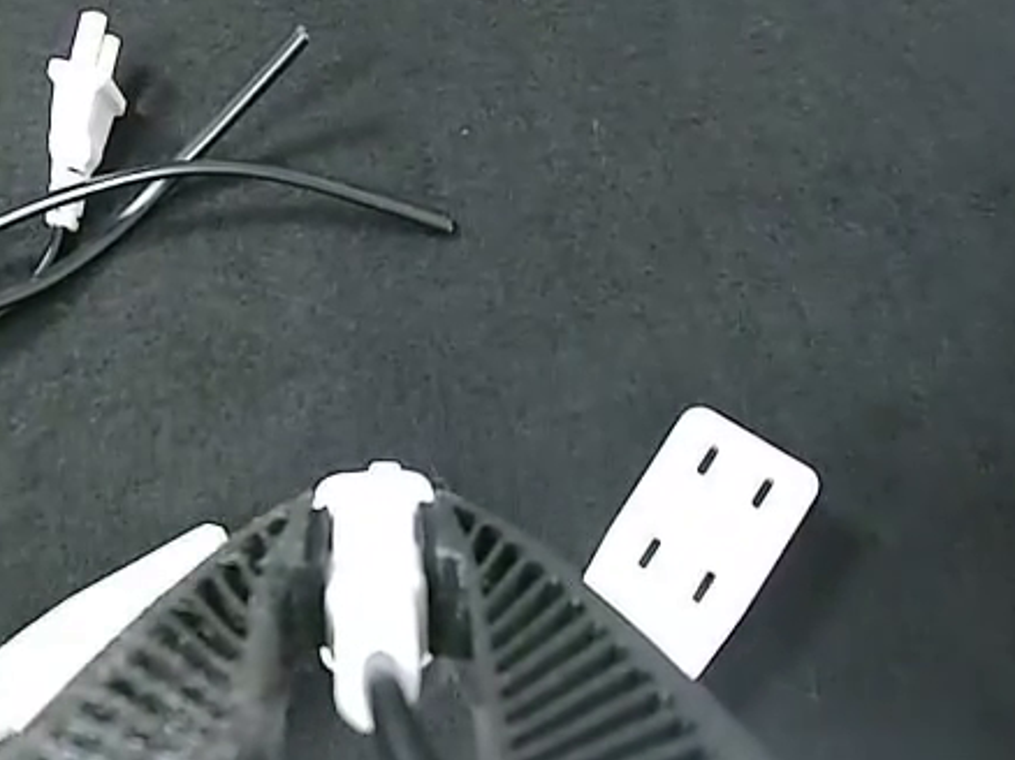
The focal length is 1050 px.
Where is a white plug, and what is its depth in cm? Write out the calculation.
Location: (374, 601)
Opposite edges: (325, 597), (427, 597)
Apparent size = 427 − 325 = 102 px
Real size ≈ 1.2 cm
Distance = focal length × real size / apparent size = 1050 × 1.2 / 102 = 12.4 cm
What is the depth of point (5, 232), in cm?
26.4
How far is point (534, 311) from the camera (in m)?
0.242
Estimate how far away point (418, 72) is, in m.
0.270
